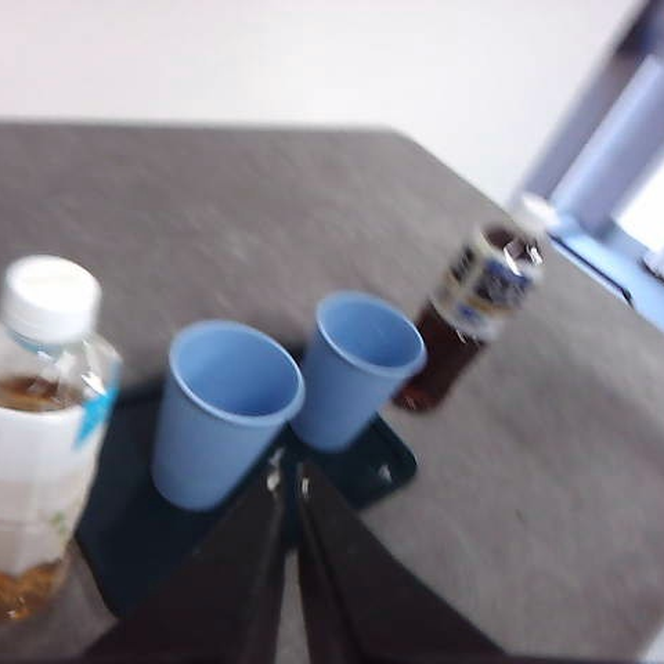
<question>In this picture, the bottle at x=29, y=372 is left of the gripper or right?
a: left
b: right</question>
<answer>a</answer>
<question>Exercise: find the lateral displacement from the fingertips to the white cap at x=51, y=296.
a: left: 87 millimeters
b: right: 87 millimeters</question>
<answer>a</answer>
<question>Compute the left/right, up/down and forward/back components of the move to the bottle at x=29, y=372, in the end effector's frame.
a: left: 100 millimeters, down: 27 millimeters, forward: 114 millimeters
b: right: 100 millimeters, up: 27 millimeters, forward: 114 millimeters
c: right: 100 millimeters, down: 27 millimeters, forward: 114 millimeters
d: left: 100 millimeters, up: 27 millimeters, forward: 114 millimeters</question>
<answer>a</answer>
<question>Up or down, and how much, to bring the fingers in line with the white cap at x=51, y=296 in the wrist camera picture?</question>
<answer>up: 4 millimeters</answer>
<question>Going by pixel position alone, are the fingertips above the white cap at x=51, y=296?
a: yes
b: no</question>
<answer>b</answer>
